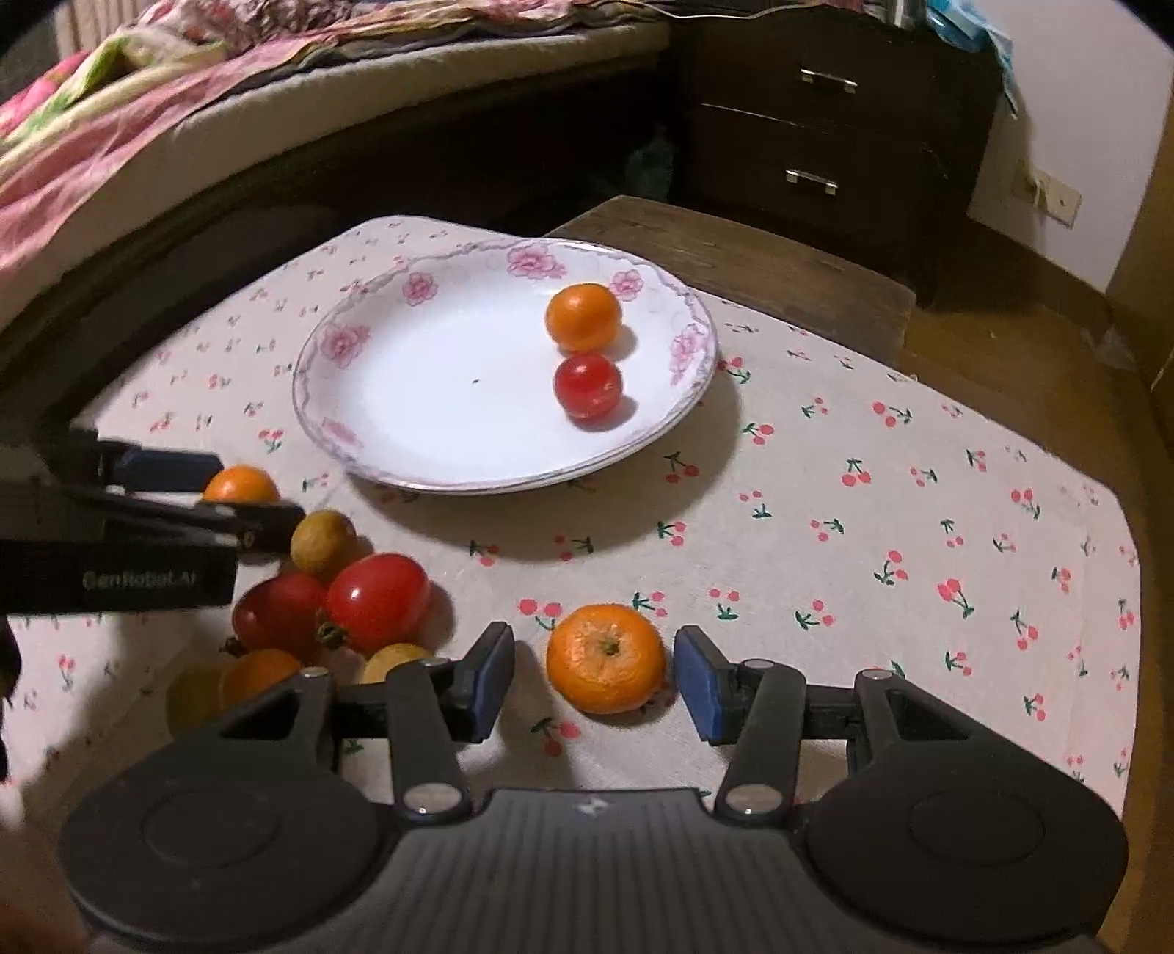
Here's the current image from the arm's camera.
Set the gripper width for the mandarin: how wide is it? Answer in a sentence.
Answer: In reality, the mandarin is 1.4 inches wide.
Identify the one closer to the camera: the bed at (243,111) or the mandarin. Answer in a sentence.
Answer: In the depth comparison of the bed and the mandarin, the closer one is the mandarin.
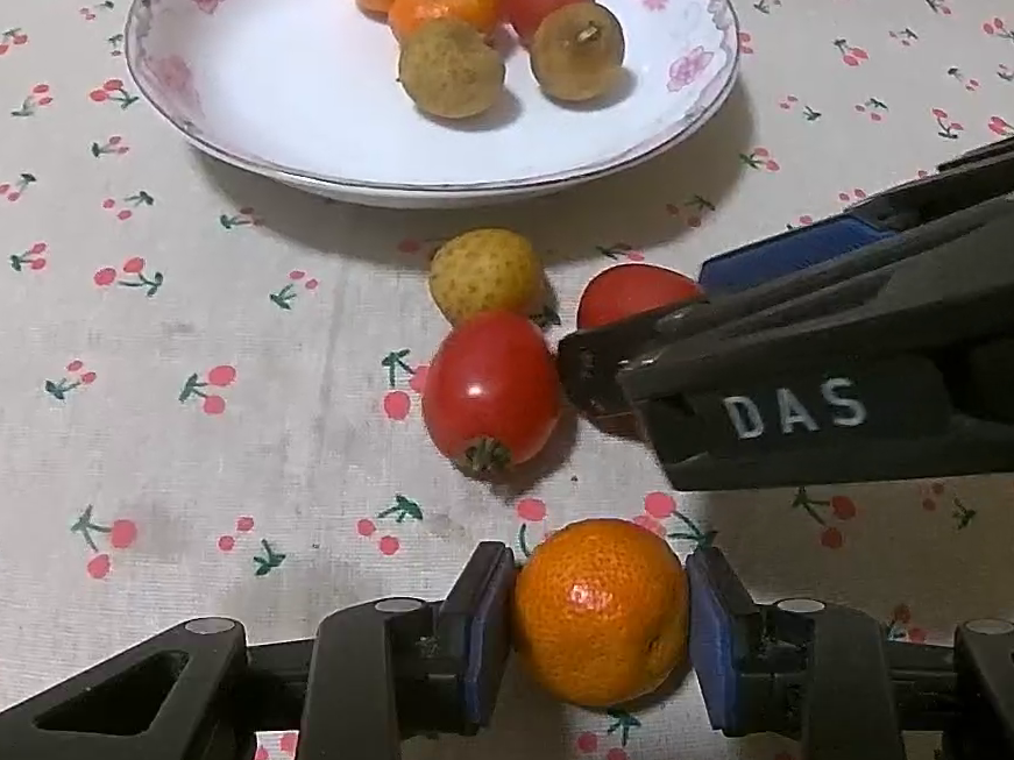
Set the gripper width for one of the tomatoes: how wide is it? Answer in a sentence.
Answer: In reality, one of the tomatoes is 1.1 inches wide.
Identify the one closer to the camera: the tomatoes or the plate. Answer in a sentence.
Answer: In the depth comparison of the tomatoes and the plate, the closer one is the tomatoes.
